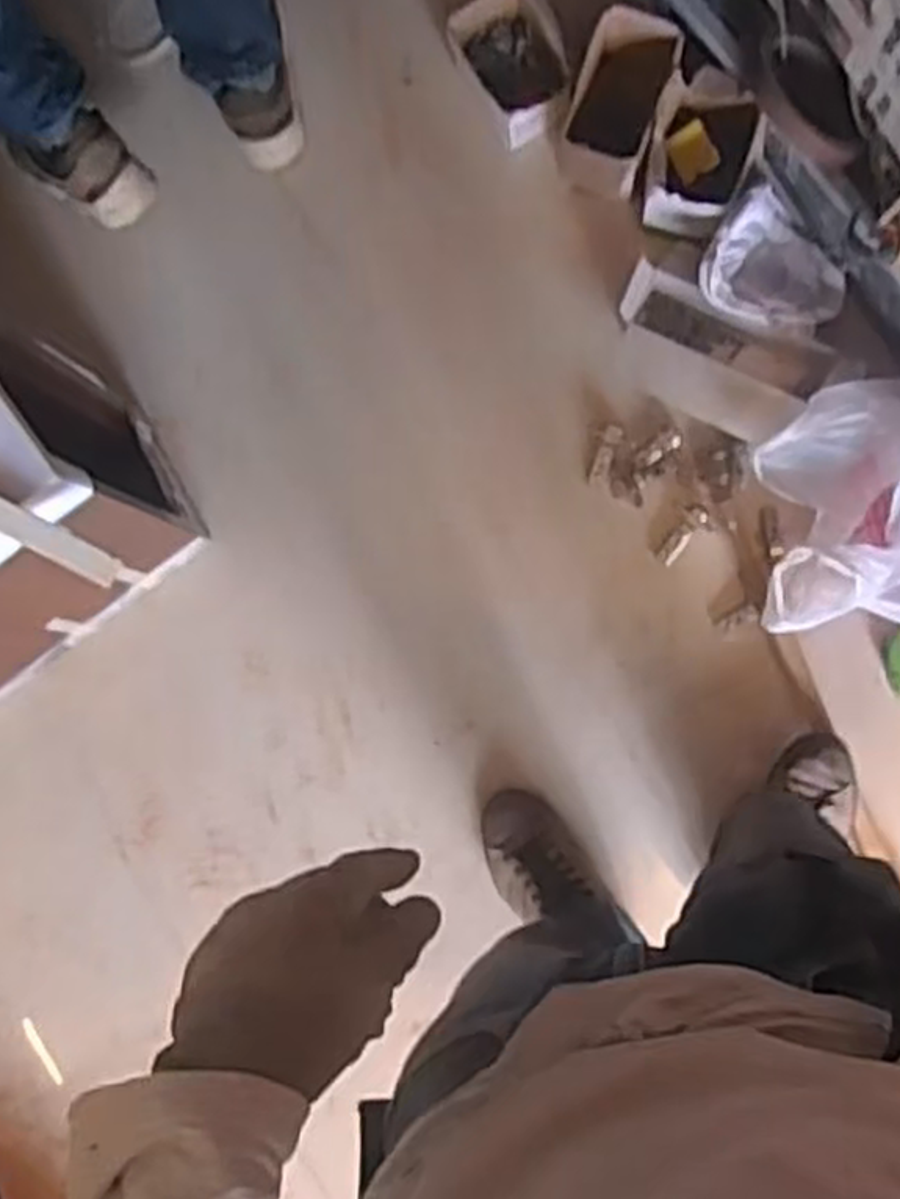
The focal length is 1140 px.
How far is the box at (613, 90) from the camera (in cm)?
126.2
